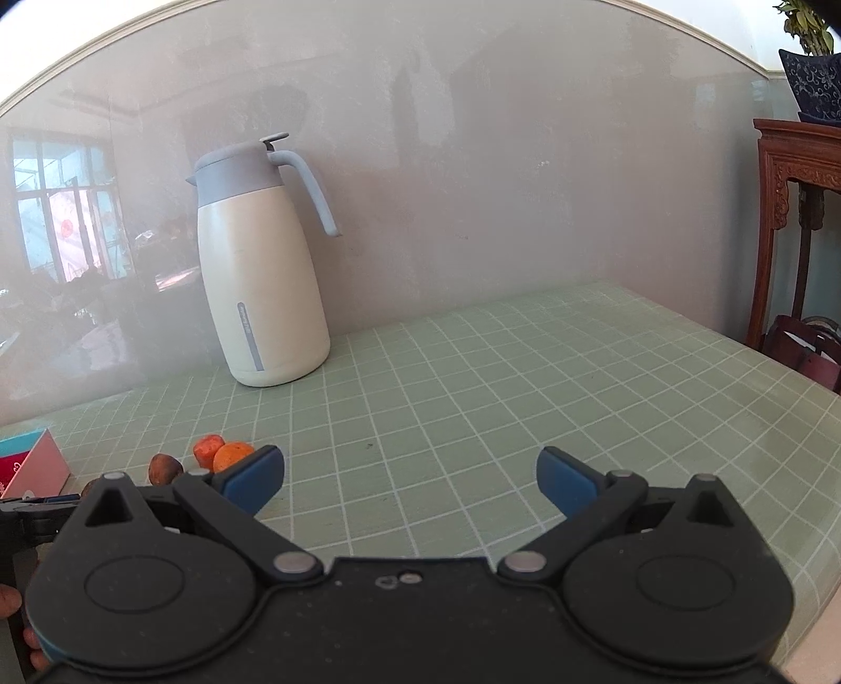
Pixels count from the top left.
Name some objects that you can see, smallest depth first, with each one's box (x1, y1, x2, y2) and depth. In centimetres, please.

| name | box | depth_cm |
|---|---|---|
| orange fruit | [213, 442, 255, 472] | 25.8 |
| brown round fruit | [148, 454, 184, 486] | 26.2 |
| orange fruit | [193, 435, 225, 470] | 28.7 |
| white thermal jug | [187, 134, 339, 387] | 37.5 |

